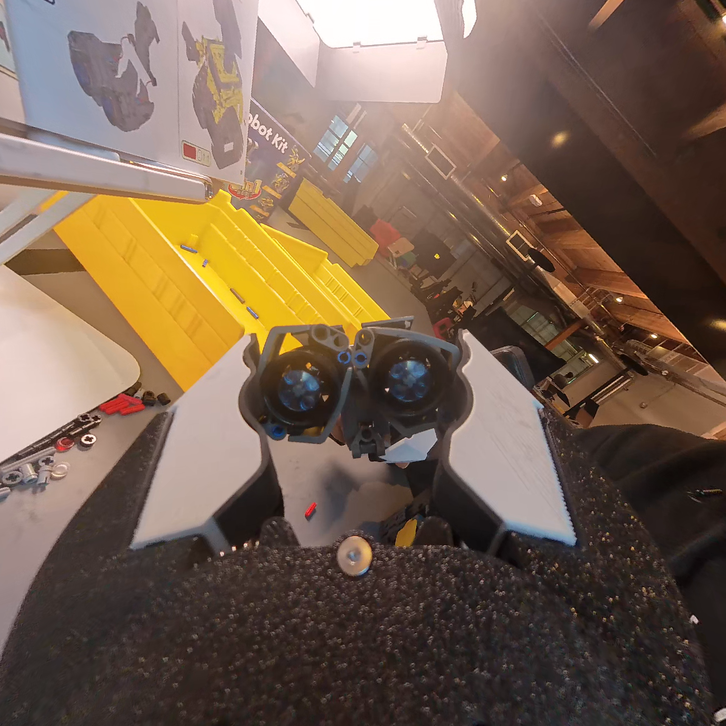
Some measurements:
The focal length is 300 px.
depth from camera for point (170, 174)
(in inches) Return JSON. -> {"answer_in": 6}
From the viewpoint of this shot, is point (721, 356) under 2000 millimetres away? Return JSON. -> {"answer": false}
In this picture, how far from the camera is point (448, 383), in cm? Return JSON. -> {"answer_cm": 12}
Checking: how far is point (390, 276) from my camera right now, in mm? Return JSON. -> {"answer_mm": 1471}
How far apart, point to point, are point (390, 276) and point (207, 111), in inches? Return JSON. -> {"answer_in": 52}
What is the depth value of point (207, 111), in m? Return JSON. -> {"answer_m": 0.19}
